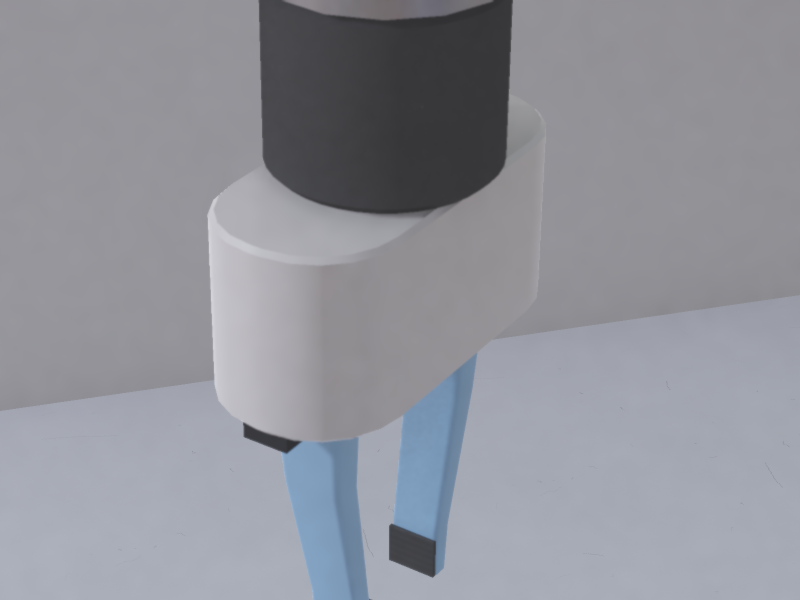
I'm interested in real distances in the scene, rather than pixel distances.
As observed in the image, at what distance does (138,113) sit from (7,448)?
0.644 ft

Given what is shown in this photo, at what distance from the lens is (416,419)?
0.67 meters

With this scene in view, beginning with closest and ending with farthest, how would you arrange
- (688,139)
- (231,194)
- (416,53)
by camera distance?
(416,53)
(231,194)
(688,139)

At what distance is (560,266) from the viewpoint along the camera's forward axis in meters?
1.21

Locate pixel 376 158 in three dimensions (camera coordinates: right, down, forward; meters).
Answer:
(-0.006, -0.039, 0.558)

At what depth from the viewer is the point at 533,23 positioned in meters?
1.13

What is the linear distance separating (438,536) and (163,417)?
48.1cm

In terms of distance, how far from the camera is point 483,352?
1.20 meters

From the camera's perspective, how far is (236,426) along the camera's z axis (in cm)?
113.2

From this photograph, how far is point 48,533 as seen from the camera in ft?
3.42

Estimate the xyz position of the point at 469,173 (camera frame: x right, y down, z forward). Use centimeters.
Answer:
(1.9, -3.5, 57.0)

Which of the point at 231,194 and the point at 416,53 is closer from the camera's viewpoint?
the point at 416,53

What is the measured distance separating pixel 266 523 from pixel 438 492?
1.269ft

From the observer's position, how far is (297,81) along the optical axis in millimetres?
556

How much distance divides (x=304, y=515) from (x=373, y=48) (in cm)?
15.9

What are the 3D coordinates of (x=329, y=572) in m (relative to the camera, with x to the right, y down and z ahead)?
(-0.022, 0.085, 0.640)

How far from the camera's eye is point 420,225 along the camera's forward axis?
56.6 cm

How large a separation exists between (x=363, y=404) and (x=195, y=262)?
57.5cm

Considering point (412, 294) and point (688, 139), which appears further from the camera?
point (688, 139)

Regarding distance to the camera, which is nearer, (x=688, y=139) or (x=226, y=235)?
(x=226, y=235)

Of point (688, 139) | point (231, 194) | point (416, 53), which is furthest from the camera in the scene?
point (688, 139)

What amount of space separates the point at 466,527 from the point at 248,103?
0.26 m

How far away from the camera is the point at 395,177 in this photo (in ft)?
1.84
